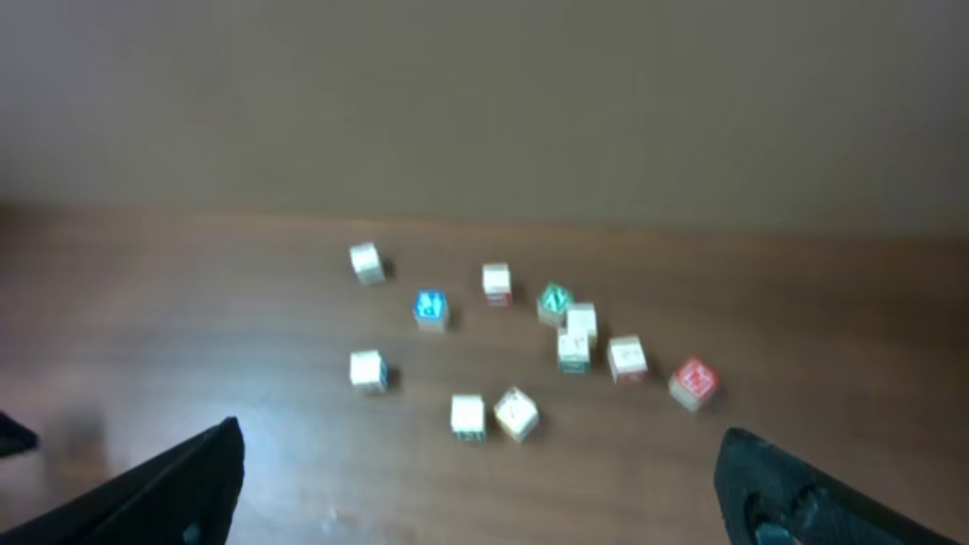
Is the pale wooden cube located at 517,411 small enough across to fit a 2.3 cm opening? no
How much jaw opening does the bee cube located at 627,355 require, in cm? around 3.6 cm
